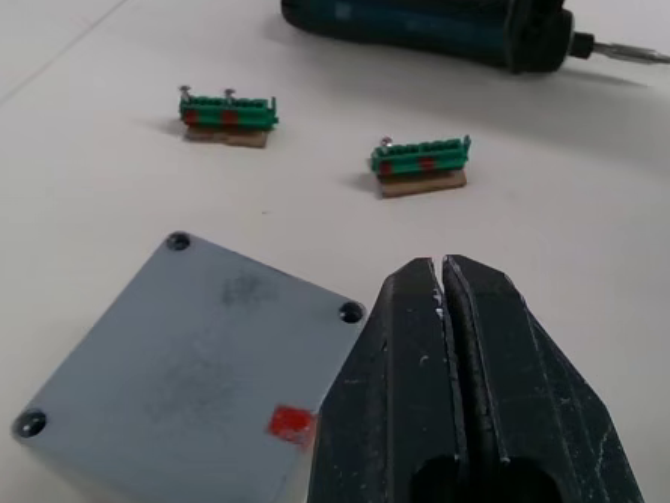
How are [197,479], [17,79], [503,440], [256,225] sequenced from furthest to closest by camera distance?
[17,79], [256,225], [197,479], [503,440]

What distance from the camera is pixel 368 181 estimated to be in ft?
0.97

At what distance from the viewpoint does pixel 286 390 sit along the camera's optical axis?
170 millimetres

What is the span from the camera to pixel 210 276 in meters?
0.19

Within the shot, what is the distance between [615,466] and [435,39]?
32.9 centimetres

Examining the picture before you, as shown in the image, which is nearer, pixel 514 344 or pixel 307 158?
pixel 514 344

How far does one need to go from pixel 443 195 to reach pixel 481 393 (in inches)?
9.22

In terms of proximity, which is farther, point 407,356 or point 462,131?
point 462,131

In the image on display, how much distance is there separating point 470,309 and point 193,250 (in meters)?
0.14

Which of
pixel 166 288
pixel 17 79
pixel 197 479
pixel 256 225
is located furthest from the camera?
pixel 17 79

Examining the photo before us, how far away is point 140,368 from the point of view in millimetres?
174

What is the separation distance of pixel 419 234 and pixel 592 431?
215mm

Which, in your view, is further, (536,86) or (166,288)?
(536,86)

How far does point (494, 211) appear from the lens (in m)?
0.28

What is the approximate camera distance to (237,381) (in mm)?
172

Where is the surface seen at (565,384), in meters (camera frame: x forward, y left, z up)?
(0.066, -0.026, -0.015)

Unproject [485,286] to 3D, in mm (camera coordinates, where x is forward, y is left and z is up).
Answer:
(78, -20, -5)

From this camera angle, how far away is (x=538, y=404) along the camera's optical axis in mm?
62

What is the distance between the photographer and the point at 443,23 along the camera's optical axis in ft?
1.12

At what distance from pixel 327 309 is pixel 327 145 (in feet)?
0.47

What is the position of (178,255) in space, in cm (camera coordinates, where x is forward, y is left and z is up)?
(19.8, 5.1, -0.1)

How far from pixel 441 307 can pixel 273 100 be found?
0.25 m

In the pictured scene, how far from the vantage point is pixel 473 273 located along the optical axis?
82 mm
